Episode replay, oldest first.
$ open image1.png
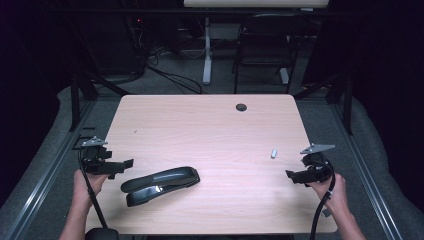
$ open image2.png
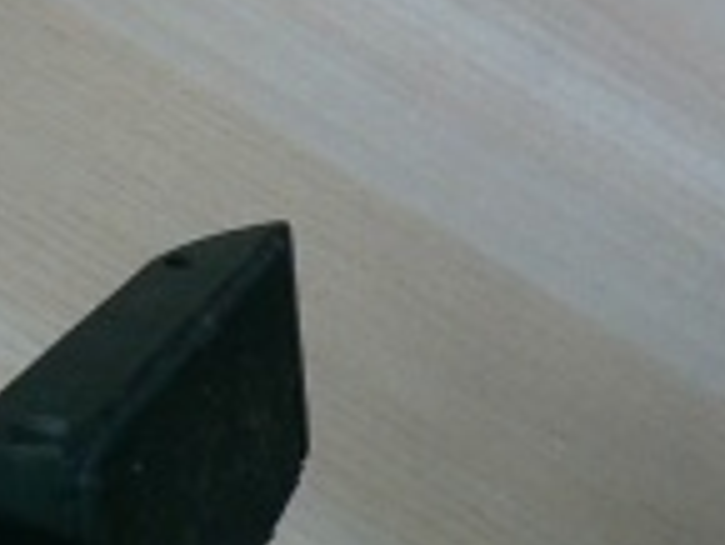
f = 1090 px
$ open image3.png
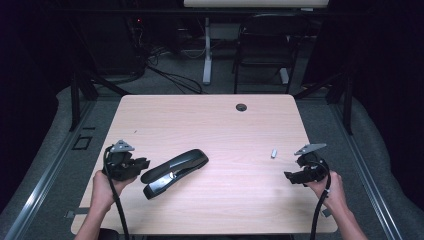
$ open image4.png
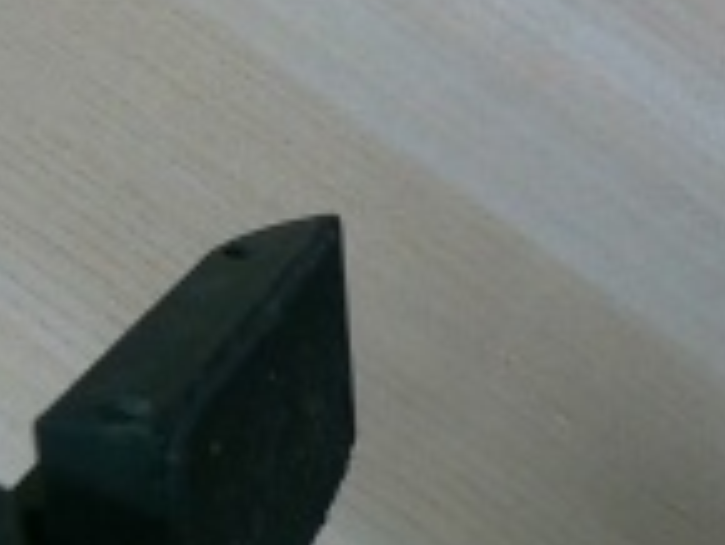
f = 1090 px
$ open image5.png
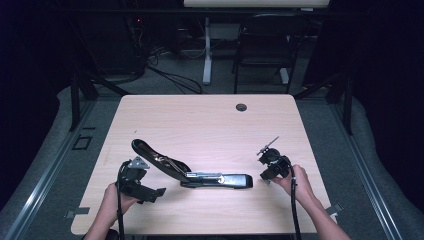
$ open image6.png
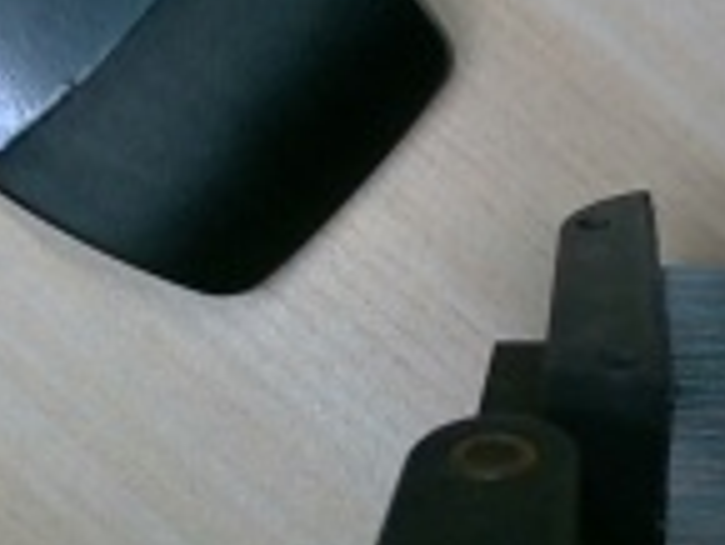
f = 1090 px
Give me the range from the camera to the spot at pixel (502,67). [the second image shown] roughly 18 cm
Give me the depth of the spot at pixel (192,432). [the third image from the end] roughly 7 cm
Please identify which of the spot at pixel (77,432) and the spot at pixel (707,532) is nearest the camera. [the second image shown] the spot at pixel (77,432)
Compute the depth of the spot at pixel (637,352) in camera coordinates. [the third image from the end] roughly 16 cm
